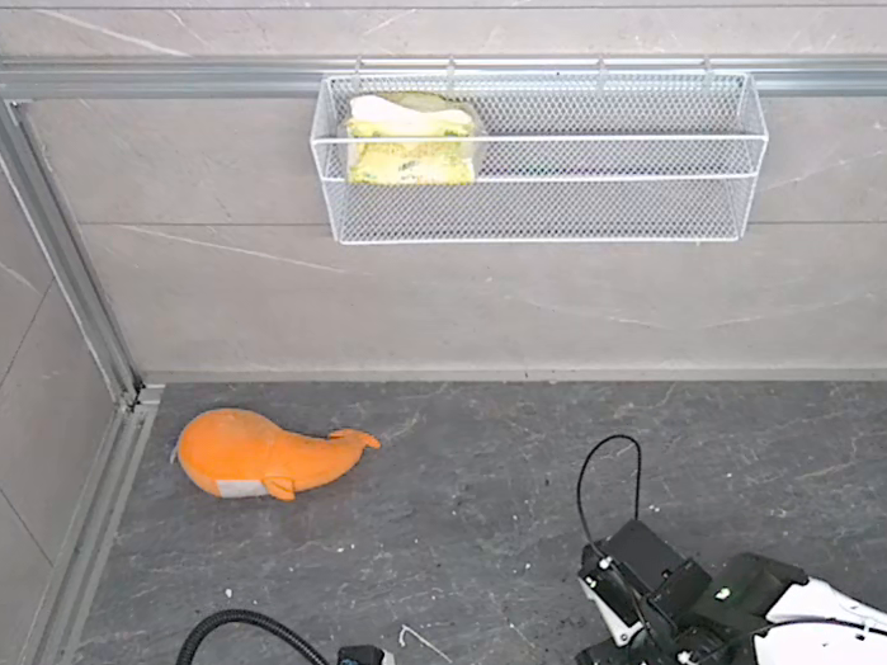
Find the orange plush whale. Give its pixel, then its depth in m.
(240, 454), 1.056 m
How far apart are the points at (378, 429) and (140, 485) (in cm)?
29.6
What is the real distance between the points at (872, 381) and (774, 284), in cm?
21.3
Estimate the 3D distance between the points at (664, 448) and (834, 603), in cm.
58.4
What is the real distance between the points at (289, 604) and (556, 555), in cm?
30.1
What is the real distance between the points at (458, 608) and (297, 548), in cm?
20.7
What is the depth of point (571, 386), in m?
1.228
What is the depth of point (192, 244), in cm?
109.6
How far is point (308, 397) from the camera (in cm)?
121.2
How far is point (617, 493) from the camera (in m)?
1.109
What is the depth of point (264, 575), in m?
1.040
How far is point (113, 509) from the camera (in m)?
1.125
